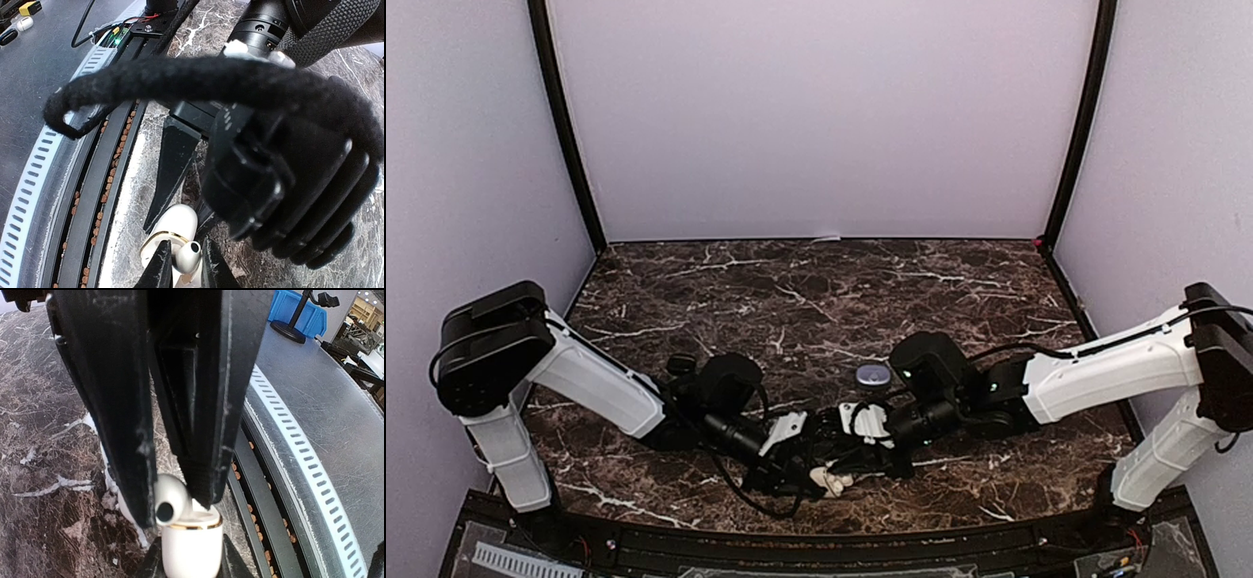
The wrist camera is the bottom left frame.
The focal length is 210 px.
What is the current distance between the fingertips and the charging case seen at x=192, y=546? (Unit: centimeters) Around 4.0 cm.
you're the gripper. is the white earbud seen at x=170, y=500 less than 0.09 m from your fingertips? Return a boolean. True
